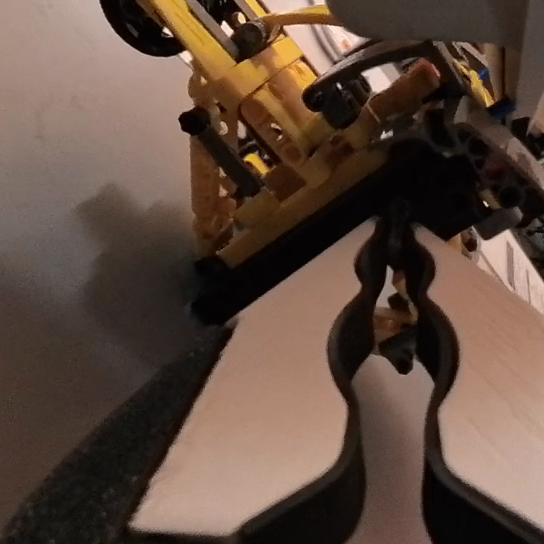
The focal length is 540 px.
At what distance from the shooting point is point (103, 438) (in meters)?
0.083

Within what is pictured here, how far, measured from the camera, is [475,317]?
9.2cm

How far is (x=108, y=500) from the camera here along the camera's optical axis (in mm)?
74

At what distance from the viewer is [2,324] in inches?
6.31

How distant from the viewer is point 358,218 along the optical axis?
154mm

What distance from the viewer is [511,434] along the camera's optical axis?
0.069 meters

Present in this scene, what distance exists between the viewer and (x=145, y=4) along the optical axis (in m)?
0.150

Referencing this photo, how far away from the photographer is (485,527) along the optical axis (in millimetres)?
64

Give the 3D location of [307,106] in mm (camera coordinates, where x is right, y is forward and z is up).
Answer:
(12, 146, 44)

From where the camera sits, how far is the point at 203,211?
199mm
